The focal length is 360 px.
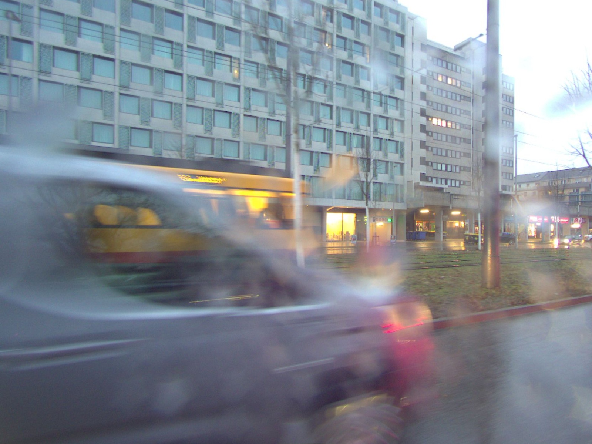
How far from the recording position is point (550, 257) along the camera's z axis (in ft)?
50.4

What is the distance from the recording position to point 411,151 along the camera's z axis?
62.3 meters

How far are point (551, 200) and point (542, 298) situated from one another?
28947 mm

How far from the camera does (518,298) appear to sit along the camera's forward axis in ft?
22.1

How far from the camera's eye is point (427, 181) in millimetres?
58257

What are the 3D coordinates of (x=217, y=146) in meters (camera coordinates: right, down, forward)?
(-7.90, -7.36, 37.64)

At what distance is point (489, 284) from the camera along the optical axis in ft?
26.0

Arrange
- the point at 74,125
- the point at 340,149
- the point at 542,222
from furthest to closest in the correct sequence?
the point at 542,222, the point at 340,149, the point at 74,125

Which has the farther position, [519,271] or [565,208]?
[565,208]

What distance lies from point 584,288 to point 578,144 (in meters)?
5.37

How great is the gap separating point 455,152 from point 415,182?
20385mm

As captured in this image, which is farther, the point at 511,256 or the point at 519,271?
the point at 511,256

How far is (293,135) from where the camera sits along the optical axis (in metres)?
5.97

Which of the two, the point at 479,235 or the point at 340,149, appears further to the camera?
the point at 340,149

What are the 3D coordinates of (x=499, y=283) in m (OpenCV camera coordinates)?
(4.75, 1.37, 8.22)

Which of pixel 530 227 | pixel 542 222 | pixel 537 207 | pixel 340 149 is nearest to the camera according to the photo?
pixel 340 149

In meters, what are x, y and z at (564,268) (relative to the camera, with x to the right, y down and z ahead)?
(9.11, 1.49, 11.84)

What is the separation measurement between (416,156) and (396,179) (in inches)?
664

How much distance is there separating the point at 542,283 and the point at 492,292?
2011 mm

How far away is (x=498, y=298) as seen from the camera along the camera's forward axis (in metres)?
6.96

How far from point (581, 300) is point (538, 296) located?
3.45ft

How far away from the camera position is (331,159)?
43772 mm

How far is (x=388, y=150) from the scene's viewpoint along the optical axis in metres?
47.8
